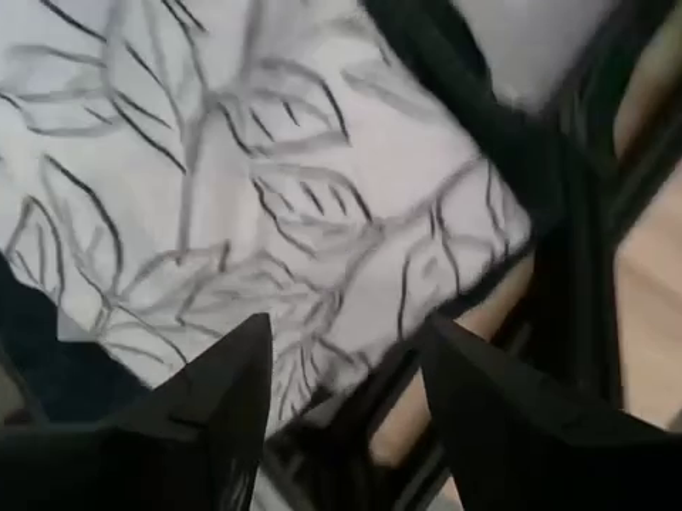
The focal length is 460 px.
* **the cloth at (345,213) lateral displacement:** 10 mm right
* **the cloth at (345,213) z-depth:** 218 mm
